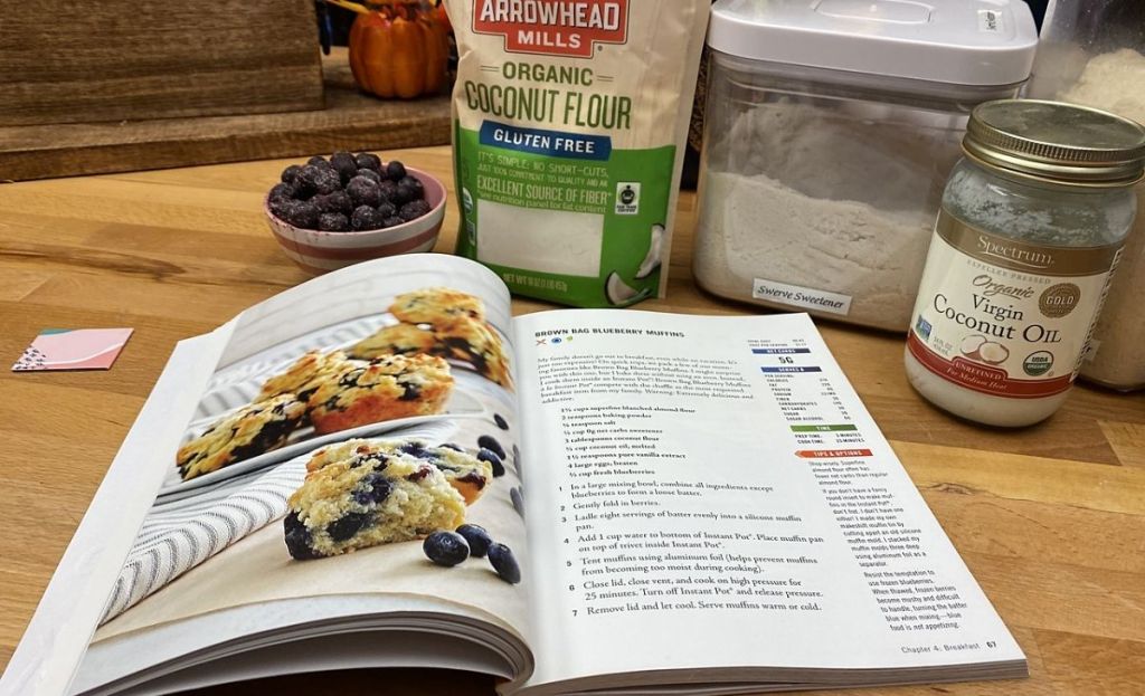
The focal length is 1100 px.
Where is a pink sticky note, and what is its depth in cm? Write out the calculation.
Location: (74, 350)
Opposite edges: (11, 366), (131, 334)
Apparent span = sqrt((131 - 11)^2 + (366 - 334)^2) = 124 px
Actual span ≈ 7.2 cm
Distance = focal length * actual span / apparent span = 1100 * 7.2 / 124 = 63.9 cm
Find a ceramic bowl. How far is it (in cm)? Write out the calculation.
Location: (361, 242)
Opposite edges: (283, 251), (443, 218)
Apparent span = sqrt((443 - 283)^2 + (251 - 218)^2) = 163 px
Actual span ≈ 10.2 cm
Distance = focal length * actual span / apparent span = 1100 * 10.2 / 163 = 68.8 cm
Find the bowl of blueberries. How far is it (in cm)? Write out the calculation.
Location: (352, 210)
Opposite edges: (266, 215), (444, 205)
Apparent span = sqrt((444 - 266)^2 + (215 - 205)^2) = 178 px
Actual span ≈ 11.3 cm
Distance = focal length * actual span / apparent span = 1100 * 11.3 / 178 = 69.8 cm
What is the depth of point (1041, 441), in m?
0.612
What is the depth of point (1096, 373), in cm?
64.7
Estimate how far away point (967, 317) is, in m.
0.582
